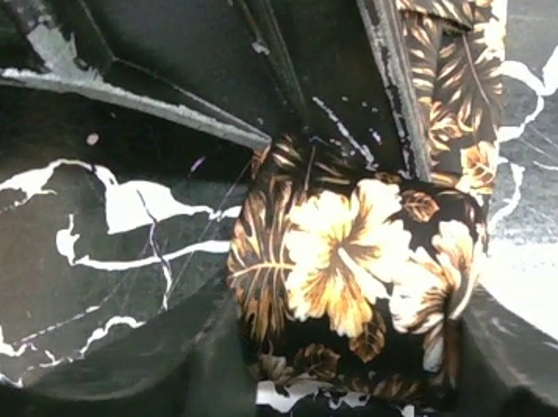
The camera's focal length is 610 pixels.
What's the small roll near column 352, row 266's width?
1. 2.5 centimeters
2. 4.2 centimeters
2. 4.2 centimeters
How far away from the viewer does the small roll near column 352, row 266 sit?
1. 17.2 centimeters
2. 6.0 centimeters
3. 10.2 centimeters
3. 10.2 centimeters
